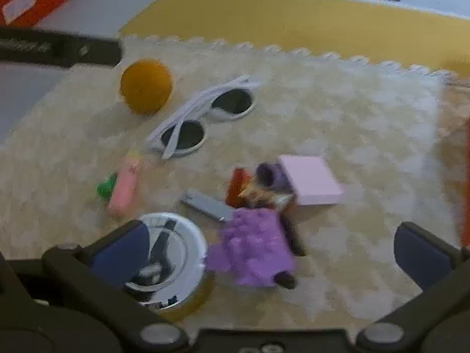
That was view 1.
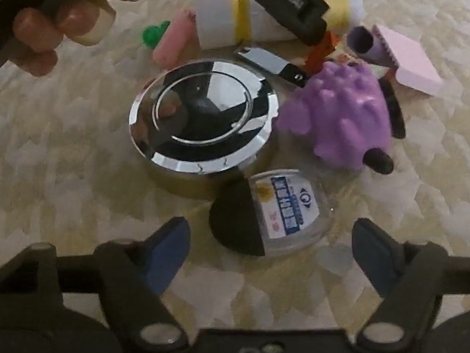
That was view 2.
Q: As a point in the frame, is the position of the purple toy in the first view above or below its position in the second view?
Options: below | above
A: below
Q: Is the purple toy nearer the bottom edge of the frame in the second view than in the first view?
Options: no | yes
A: no
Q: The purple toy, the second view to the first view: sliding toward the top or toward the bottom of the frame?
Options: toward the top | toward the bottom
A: toward the bottom
